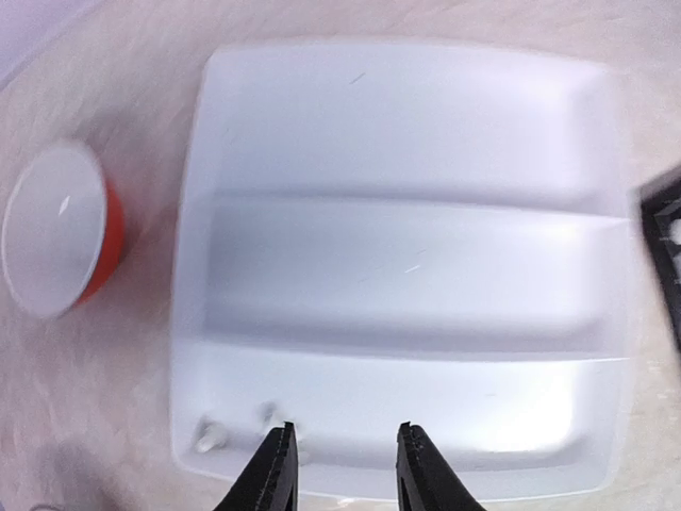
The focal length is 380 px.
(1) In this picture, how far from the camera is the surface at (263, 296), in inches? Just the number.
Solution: 9.0
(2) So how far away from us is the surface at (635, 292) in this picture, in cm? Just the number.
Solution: 20.2
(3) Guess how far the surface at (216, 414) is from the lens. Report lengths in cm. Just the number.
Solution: 22.3
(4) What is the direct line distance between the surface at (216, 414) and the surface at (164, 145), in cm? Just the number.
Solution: 19.4
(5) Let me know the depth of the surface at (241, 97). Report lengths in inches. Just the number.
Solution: 9.6
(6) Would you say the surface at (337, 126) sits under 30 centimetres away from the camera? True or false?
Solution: True
